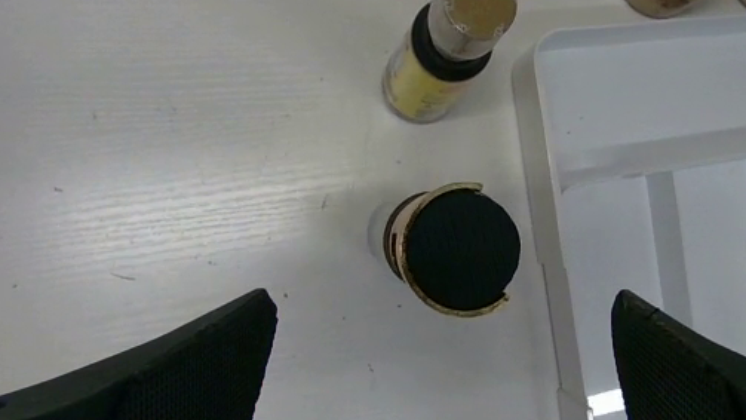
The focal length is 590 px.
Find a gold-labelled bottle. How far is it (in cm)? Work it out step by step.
Position in the image: (448, 45)
Endpoints: (415, 20), (485, 65)
Apparent size = sqrt((485 - 415)^2 + (65 - 20)^2) = 83 px
Physical size ≈ 3.4 cm
Distance = focal length * physical size / apparent size = 590 * 3.4 / 83 = 24.2 cm
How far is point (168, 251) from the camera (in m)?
0.32
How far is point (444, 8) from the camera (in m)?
0.20
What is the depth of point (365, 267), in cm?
34.7
